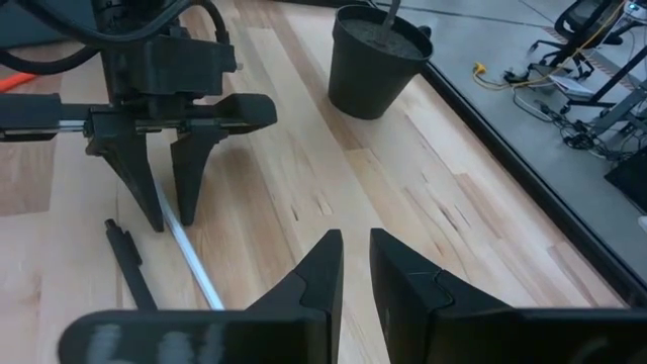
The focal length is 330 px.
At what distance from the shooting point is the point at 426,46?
0.391m

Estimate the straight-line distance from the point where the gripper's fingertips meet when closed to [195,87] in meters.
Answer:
0.159

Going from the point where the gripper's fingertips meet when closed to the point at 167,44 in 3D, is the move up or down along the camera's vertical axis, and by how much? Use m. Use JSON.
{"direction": "up", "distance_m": 0.101}

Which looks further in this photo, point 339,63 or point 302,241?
point 339,63

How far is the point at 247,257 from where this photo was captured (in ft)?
0.848

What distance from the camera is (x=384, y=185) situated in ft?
1.164

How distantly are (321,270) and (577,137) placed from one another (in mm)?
3030

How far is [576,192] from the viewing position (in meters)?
2.017

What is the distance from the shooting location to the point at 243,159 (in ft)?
1.062

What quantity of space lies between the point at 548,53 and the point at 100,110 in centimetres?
376.8

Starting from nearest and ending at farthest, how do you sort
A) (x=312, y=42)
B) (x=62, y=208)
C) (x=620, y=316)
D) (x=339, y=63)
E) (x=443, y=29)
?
(x=620, y=316) < (x=62, y=208) < (x=339, y=63) < (x=312, y=42) < (x=443, y=29)

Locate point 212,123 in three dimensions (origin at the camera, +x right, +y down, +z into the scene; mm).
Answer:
(-85, -46, 252)

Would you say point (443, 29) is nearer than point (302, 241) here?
No

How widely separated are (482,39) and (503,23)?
2.995 ft

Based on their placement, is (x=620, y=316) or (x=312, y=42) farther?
(x=312, y=42)

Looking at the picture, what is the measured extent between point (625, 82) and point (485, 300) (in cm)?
395.2

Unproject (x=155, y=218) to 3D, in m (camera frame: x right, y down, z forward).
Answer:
(-0.125, 0.026, 0.243)

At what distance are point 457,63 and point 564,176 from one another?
1278 millimetres

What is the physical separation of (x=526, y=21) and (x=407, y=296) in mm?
5130

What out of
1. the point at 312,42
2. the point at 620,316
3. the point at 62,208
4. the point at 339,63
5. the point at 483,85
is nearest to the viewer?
the point at 620,316

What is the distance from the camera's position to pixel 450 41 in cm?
307.0

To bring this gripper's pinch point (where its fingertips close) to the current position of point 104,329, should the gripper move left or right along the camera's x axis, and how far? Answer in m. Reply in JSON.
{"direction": "left", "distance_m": 0.034}

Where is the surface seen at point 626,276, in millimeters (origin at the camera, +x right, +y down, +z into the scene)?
(319, 98, 343)

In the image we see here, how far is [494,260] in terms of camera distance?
0.328 meters

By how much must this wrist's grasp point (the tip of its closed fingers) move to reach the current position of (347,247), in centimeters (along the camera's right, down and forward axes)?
(1.0, 3.8, 18.1)

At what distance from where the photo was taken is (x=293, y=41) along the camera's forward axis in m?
0.508

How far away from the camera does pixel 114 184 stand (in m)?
0.268
